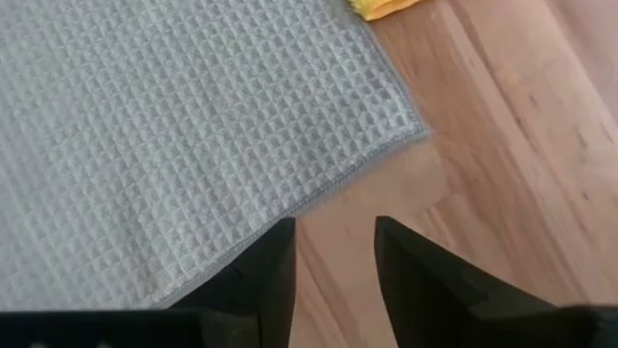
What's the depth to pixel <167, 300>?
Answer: 18.7 cm
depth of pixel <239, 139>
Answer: 19.1 cm
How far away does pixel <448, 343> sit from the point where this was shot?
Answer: 6.4 cm
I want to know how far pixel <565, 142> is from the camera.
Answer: 19.4 cm
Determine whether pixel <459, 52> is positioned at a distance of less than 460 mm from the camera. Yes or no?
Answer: Yes
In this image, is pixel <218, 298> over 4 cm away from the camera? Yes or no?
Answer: Yes
